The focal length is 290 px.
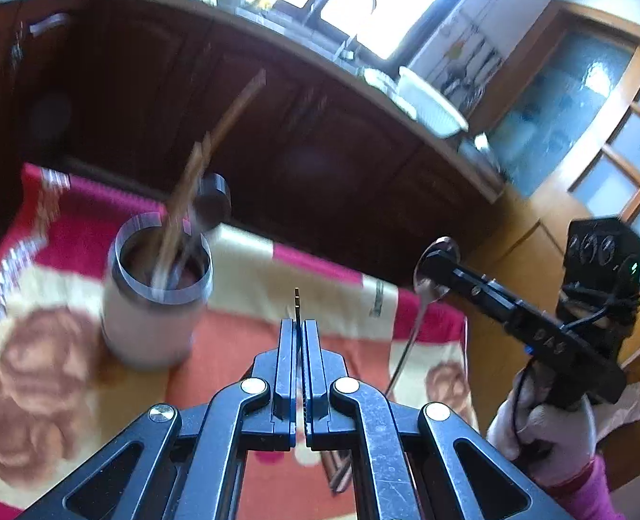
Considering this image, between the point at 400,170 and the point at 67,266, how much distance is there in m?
1.049

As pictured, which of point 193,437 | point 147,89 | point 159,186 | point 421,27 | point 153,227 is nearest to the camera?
point 193,437

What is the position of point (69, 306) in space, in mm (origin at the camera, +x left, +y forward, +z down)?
(263, 225, 50)

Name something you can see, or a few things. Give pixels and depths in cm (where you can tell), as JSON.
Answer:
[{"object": "gold fork", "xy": [296, 301]}, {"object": "dark round utensil", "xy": [214, 200], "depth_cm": 21.6}]

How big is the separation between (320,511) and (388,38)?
168.6 cm

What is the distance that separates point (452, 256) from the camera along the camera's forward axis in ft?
0.578

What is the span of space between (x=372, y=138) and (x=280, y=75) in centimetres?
37.5

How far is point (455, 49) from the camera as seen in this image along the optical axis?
112.5 centimetres

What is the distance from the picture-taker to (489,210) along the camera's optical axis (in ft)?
3.907

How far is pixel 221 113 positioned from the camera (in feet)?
2.691

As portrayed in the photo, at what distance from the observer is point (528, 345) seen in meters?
0.118

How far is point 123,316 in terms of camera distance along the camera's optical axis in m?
0.186

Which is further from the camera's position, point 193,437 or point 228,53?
point 228,53

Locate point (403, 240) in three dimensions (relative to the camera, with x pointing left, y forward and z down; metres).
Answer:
(-0.377, 1.292, -0.085)

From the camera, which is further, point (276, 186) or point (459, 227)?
point (459, 227)

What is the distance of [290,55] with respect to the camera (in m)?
0.712

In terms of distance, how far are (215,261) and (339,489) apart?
1.046 feet

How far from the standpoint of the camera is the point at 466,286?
16.1 centimetres
